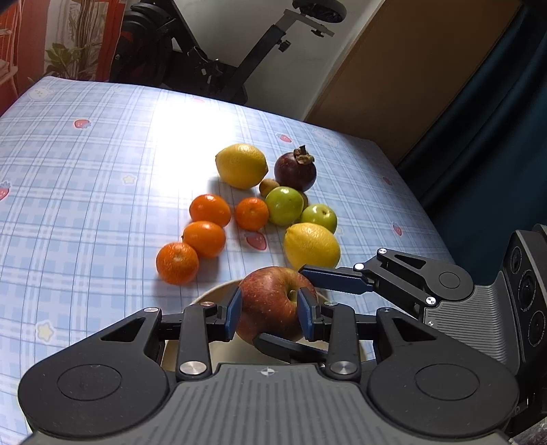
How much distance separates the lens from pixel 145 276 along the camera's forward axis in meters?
0.208

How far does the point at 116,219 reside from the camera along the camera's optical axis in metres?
0.225

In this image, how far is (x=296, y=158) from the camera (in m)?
0.325

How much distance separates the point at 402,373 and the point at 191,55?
0.929 metres

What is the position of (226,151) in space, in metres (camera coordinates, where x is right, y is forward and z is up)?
(-0.050, 0.288, 0.095)

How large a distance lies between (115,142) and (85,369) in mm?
317

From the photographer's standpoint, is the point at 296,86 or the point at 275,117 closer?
the point at 275,117

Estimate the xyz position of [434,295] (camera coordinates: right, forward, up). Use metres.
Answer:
(0.113, 0.144, -0.042)

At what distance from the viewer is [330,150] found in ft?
1.638

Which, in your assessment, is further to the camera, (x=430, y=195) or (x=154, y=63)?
(x=154, y=63)

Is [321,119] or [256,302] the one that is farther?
[321,119]

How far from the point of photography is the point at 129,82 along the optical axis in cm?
90.6

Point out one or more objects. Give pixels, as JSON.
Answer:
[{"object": "cream plate", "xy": [212, 293]}]

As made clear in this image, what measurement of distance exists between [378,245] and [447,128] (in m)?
0.495

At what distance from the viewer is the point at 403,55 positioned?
47.1 centimetres

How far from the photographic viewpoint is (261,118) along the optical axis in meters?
0.466

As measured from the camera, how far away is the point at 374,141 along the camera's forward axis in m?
0.678

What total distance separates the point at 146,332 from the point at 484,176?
2.283ft
